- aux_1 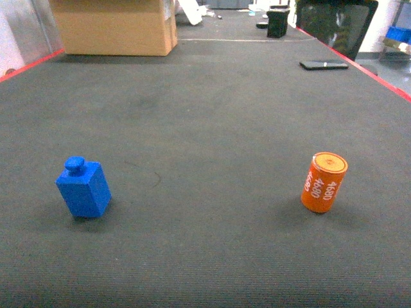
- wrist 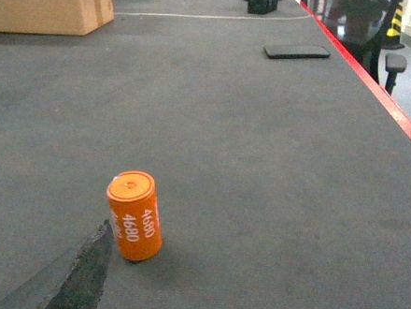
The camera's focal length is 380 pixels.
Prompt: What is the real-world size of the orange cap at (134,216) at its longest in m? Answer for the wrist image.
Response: 0.091

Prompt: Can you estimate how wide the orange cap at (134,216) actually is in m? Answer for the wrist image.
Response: 0.043

